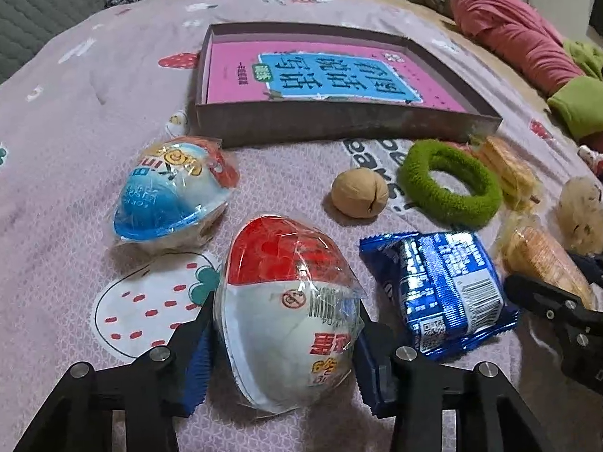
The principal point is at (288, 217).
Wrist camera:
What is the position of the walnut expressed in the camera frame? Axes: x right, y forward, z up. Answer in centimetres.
[4.1, 15.1, 1.7]
